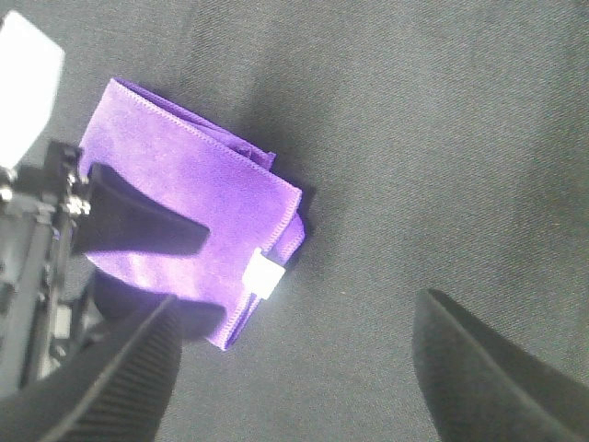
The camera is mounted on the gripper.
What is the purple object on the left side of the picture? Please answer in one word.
Cloth
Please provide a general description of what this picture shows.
A folded purple cloth with a small white tag lies on a dark woven surface, with black robotic fingers reaching over it from the left and two dark gripper tips visible at the bottom edge.
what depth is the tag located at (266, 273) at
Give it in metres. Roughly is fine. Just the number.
0.33
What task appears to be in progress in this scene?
A robot appears to be folding or handling a piece of fabric.
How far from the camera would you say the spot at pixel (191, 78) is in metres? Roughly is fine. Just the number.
0.36
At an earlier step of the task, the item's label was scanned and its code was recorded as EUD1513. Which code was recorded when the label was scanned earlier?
The recorded code was EUD1513.
